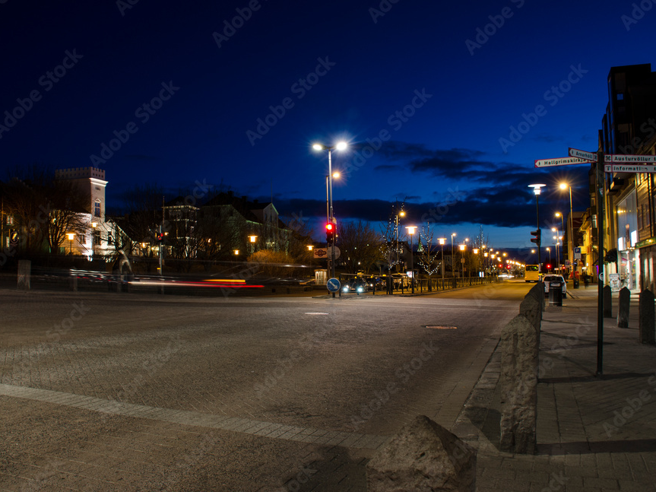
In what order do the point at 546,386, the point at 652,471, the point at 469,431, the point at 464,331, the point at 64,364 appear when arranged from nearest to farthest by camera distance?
the point at 652,471
the point at 469,431
the point at 546,386
the point at 64,364
the point at 464,331

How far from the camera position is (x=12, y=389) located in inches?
255

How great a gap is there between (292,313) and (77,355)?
9362 mm

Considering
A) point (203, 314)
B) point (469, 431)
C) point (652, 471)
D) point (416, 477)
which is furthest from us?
point (203, 314)

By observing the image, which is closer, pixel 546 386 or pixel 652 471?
pixel 652 471

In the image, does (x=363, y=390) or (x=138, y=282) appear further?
(x=138, y=282)

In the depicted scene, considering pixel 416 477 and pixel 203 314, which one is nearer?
pixel 416 477

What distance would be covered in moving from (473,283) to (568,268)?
13.2 metres

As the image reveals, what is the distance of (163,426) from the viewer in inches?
201

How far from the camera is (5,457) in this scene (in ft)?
13.9

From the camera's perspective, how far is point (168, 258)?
42.2m

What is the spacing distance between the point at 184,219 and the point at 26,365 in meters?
38.0

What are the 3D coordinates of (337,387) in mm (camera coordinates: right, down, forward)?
(130, 1866, 6924)

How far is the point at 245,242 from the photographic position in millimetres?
50194

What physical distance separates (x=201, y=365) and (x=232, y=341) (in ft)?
8.65

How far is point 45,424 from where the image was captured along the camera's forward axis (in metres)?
5.10

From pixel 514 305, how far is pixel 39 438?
74.4ft

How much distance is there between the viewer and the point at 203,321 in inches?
582

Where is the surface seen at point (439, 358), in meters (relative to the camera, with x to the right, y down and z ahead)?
(2.01, 2.02, 9.41)

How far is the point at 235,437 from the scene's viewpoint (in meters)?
4.80

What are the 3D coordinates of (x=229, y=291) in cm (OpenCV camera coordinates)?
(-583, 271, 3128)

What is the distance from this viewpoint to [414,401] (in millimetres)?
6312

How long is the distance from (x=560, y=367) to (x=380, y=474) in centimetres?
662
